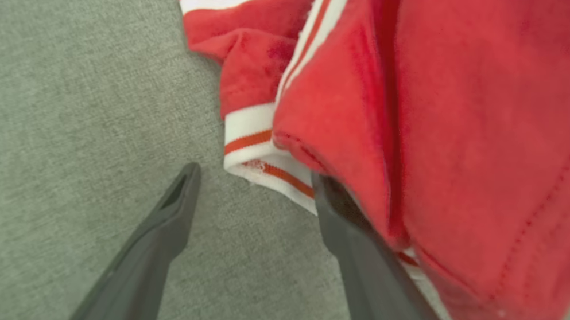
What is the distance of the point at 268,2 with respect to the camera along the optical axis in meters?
0.103

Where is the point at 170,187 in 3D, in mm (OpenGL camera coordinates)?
(-35, -9, -83)

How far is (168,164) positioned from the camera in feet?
0.300

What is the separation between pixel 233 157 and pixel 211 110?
0.065 feet

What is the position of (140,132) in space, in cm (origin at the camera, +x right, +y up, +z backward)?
(-4.9, 0.9, -9.1)

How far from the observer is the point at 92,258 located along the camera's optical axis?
81 mm

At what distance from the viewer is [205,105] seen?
98 millimetres

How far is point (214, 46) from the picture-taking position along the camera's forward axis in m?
0.098

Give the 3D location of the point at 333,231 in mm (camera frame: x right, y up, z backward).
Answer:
(13, -20, -84)

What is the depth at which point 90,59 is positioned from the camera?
3.61 inches

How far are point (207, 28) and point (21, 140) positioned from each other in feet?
0.244

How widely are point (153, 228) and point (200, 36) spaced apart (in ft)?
0.233

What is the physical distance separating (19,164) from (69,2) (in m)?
0.065

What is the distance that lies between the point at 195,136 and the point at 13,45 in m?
0.075

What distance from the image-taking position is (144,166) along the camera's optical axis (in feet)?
0.294

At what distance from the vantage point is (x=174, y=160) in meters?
0.092

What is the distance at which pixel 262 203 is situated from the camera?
9.7 centimetres

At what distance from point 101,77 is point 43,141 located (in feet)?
0.095
